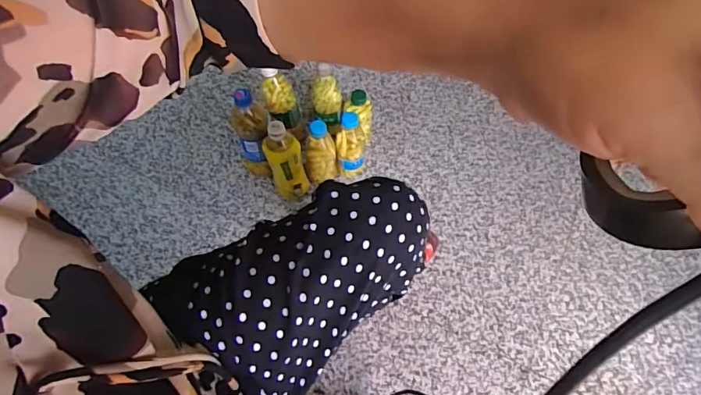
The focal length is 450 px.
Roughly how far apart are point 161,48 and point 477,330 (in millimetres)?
763

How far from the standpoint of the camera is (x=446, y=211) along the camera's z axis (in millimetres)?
950

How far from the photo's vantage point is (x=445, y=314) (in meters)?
0.85

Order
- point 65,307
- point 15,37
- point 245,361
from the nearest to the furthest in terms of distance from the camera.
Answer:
point 15,37, point 65,307, point 245,361

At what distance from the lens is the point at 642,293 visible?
2.864 feet

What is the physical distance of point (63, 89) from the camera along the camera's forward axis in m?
0.21

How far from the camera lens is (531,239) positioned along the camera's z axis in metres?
0.92

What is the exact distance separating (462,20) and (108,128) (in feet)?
0.67

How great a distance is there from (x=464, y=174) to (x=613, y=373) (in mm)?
468

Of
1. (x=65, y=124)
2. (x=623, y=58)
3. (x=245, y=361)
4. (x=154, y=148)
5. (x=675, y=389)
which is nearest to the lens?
(x=623, y=58)

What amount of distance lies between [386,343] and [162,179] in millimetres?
597

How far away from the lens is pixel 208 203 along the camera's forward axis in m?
0.96

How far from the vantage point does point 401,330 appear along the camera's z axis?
838 mm

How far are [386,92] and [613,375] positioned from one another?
2.472 ft

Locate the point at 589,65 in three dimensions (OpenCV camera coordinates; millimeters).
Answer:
(65, -36, 121)

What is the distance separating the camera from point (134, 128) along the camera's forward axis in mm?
1051

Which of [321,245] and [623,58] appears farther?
[321,245]

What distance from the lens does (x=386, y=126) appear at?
1.05 metres

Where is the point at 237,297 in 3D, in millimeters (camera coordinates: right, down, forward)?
(-108, 96, 431)

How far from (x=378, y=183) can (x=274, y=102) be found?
49.7cm

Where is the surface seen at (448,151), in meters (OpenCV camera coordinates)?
(0.224, -0.106, 1.023)

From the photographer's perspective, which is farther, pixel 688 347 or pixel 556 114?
pixel 688 347

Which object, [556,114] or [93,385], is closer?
[556,114]
